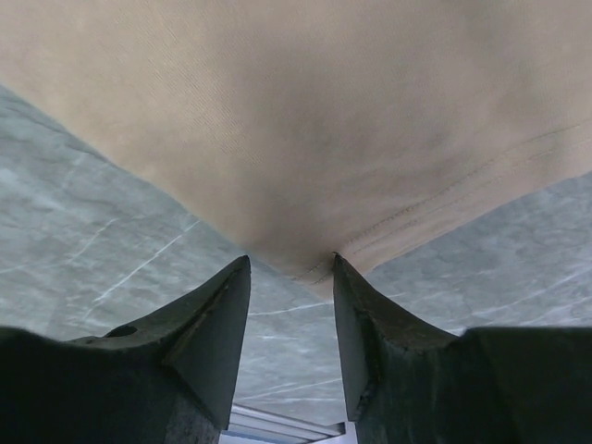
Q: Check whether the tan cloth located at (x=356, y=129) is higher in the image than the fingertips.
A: yes
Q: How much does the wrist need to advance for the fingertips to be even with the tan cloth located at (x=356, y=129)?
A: roughly 0.010 meters
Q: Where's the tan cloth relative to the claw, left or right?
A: right
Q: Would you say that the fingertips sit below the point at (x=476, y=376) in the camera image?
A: no
